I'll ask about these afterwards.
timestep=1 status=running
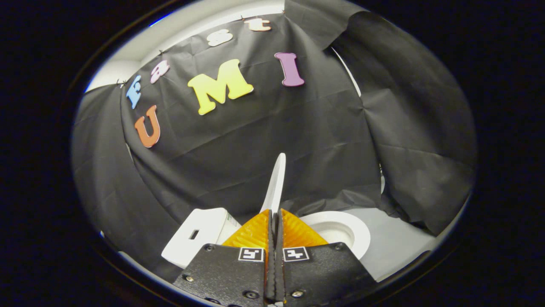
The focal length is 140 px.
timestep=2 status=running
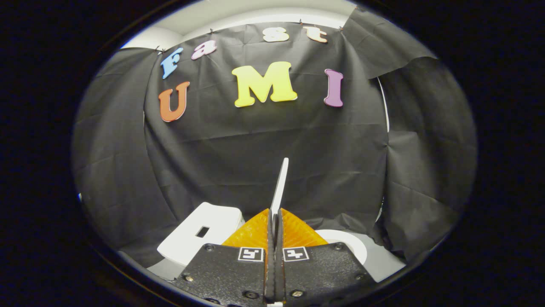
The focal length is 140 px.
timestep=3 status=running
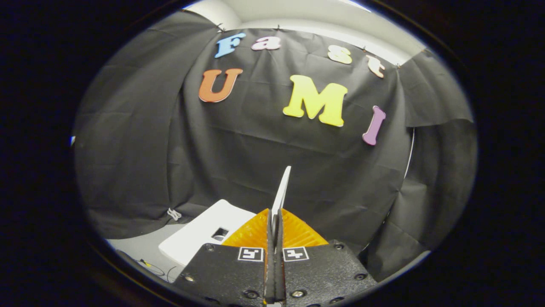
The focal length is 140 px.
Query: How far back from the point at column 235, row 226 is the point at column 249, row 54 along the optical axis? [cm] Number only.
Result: 41.2
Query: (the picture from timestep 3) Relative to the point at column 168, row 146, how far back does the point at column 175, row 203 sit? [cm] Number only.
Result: 16.2
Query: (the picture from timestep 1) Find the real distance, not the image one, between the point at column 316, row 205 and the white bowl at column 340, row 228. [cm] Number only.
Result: 66.9
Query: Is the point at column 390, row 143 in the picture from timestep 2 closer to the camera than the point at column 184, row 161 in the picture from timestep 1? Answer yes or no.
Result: yes
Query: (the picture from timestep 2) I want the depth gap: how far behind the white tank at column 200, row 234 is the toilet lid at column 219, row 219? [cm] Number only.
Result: 8.3
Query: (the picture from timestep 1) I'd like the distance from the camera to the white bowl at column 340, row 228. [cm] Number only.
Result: 39.8
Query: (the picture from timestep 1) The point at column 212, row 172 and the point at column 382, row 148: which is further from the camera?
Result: point at column 212, row 172
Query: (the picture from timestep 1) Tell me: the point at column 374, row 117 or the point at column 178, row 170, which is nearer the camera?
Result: point at column 374, row 117
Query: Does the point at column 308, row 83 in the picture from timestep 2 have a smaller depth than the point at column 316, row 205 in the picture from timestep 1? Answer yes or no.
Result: yes
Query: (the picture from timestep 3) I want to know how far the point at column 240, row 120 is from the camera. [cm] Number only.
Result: 89.4
